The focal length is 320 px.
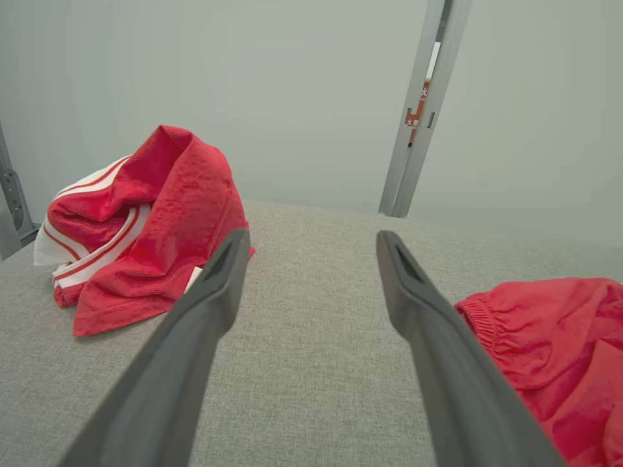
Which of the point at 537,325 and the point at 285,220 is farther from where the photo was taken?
the point at 285,220

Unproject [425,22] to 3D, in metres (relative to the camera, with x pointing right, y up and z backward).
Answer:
(0.227, 0.422, -0.615)

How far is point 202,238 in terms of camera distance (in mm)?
275

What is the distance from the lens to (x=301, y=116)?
70.5 cm

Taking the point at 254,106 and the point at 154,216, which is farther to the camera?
the point at 254,106

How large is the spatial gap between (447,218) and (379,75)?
39.6 centimetres

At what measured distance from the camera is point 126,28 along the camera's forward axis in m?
0.620

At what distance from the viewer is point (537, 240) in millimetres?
500

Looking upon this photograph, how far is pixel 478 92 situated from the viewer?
2.217 feet

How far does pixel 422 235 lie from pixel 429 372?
40.3 centimetres

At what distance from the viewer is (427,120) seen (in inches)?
27.89

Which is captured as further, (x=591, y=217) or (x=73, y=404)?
(x=591, y=217)

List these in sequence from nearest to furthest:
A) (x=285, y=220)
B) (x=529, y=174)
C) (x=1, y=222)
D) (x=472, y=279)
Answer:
(x=472, y=279), (x=285, y=220), (x=1, y=222), (x=529, y=174)

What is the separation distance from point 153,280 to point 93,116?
0.672 m

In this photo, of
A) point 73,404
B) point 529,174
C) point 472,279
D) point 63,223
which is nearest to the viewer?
point 73,404

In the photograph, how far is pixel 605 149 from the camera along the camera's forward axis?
730mm

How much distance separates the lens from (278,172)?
0.771m

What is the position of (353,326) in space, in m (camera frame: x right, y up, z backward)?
(0.036, -0.080, -0.277)

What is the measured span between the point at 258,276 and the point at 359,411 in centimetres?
15.3

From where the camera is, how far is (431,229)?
48.0 centimetres

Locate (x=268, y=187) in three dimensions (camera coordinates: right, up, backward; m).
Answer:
(-0.107, 0.118, -0.790)

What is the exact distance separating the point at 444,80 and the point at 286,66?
338mm

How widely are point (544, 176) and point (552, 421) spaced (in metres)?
0.747
